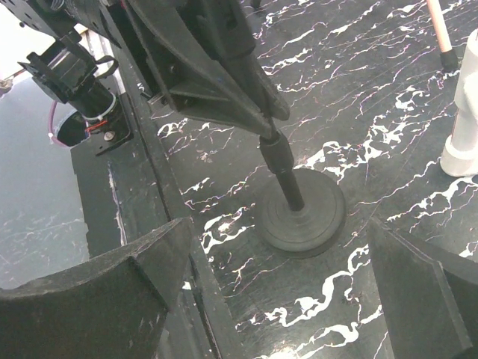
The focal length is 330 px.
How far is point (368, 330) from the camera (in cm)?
31.0
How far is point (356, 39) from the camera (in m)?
0.51
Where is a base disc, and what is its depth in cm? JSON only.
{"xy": [301, 232], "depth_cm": 35.9}
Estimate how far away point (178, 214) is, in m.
0.44
